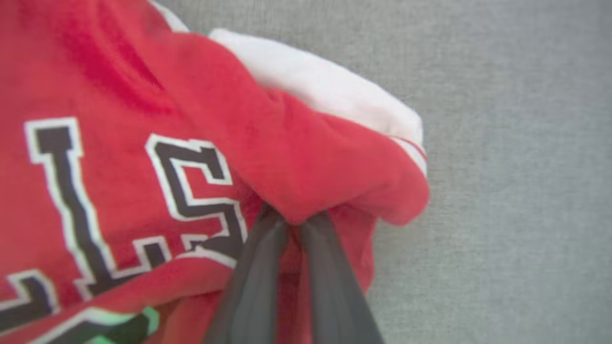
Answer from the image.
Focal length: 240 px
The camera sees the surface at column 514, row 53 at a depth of 12.4 centimetres.
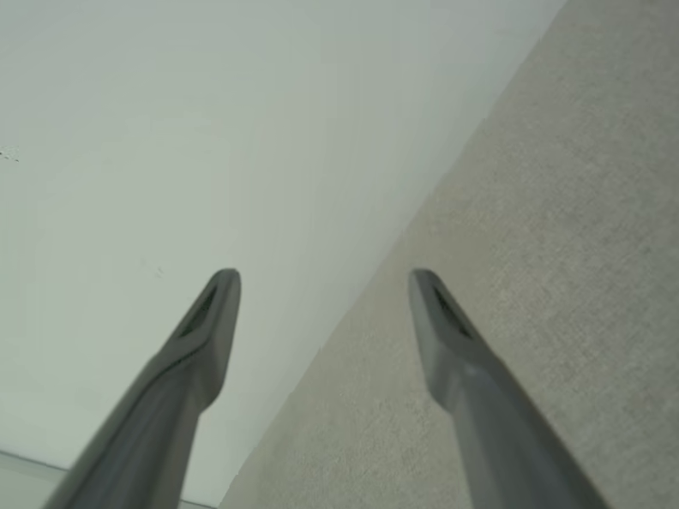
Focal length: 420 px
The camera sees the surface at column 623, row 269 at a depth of 19.1 centimetres.
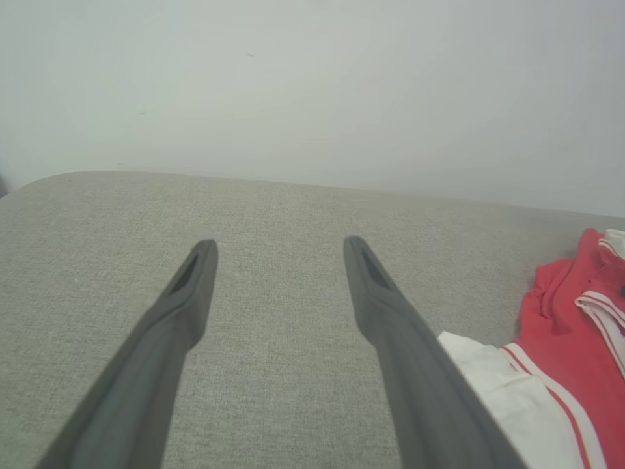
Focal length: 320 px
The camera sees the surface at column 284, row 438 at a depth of 18.7 centimetres.
